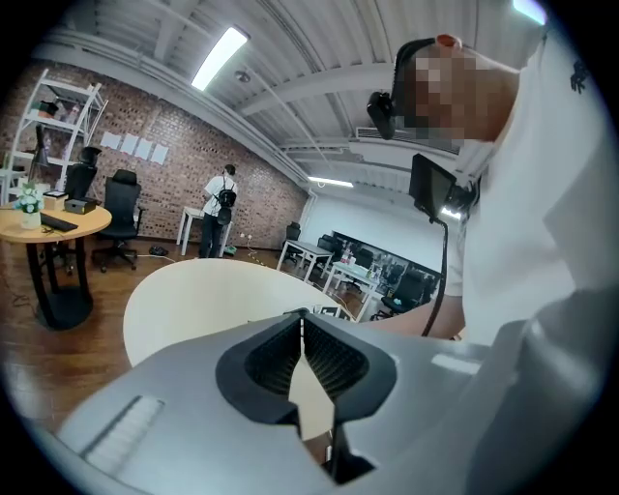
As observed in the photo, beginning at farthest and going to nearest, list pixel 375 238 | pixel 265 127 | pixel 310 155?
pixel 375 238, pixel 310 155, pixel 265 127

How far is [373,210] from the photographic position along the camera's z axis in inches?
123.81

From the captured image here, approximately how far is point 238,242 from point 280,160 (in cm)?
200.4

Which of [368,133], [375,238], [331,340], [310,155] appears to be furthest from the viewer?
[375,238]

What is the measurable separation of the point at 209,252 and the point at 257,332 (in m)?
2.438

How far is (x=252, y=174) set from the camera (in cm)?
268.7

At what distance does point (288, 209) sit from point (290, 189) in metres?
0.552

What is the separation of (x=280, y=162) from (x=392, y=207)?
2578mm

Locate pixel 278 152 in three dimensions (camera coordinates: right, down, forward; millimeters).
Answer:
(-577, -1795, 2451)

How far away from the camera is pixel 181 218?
191.6 cm

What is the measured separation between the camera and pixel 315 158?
255.1 centimetres

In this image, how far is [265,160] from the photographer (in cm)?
264.4

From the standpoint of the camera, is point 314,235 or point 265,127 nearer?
point 265,127

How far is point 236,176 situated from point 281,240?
7.216 feet

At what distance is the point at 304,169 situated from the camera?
333.2 centimetres

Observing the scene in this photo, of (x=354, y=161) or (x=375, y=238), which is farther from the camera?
(x=375, y=238)

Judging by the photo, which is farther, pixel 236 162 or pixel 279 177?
pixel 279 177

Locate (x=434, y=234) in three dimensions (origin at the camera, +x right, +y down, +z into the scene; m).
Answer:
(2.692, -0.270, 2.553)

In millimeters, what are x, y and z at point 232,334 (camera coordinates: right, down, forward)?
(-44, 51, 72)

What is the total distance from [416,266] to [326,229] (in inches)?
90.35

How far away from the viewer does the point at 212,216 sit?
1.787 meters

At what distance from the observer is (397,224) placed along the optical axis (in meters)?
2.919

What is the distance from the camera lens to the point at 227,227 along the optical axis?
7.712 feet
